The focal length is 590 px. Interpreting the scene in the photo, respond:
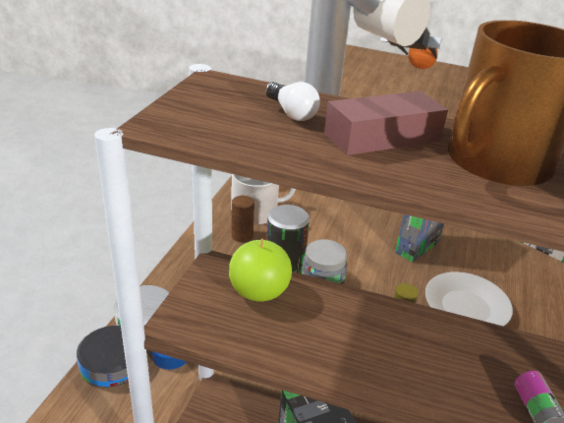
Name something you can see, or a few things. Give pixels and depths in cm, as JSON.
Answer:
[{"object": "battery", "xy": [540, 403], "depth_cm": 48.1}, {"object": "cylinder", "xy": [243, 218], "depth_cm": 102.0}, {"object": "can", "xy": [103, 357], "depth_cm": 76.6}, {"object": "plate", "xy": [469, 297], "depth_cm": 95.4}]

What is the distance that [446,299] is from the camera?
0.95 metres

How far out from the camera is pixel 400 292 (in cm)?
76.1

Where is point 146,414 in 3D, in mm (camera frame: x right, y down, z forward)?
(-138, 208, 599)

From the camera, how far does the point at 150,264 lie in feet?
7.94

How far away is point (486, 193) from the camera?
40.0 centimetres

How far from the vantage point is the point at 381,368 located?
0.54 metres

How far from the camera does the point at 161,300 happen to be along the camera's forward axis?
0.86 metres

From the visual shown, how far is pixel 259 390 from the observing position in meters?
0.77

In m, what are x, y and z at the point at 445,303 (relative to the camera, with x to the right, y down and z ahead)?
(0.267, 0.150, 0.939)

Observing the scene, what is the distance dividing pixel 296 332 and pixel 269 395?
230 mm

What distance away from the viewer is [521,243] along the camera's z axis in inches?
43.37
